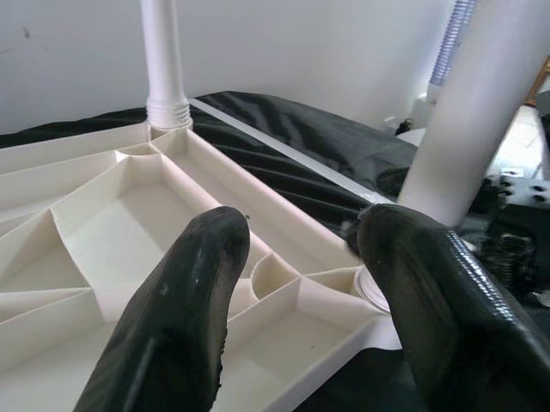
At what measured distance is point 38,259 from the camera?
0.743ft

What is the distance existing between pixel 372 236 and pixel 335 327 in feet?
0.467

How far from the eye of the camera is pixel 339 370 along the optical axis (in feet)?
0.710

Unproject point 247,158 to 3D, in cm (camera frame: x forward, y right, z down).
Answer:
(41.2, -3.5, -5.8)

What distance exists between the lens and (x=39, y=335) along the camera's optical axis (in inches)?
7.57

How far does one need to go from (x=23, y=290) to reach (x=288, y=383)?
16.5cm

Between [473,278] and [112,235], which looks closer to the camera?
[473,278]

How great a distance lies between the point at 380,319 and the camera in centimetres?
21.9

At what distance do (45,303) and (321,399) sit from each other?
0.169 m

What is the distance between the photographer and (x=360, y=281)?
22.9 cm

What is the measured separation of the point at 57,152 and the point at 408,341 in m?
0.343

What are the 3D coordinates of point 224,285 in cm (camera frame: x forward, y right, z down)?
(7.9, -1.2, 1.8)

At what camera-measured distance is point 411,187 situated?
19.0 cm

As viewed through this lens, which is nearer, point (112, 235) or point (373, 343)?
point (373, 343)

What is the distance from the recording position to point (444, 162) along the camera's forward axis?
0.573 feet

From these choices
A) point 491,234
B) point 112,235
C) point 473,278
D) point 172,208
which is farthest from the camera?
point 172,208

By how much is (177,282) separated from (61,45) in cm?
47.1

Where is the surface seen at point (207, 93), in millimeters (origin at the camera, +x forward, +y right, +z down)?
(601, -121, -196)

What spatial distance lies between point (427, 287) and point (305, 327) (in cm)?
16.5

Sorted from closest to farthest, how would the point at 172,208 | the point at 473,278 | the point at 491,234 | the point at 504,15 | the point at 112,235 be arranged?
the point at 473,278, the point at 504,15, the point at 491,234, the point at 112,235, the point at 172,208

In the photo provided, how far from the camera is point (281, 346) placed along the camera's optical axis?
20.8 cm

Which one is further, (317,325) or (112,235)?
(112,235)

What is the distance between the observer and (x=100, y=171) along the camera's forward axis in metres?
0.315
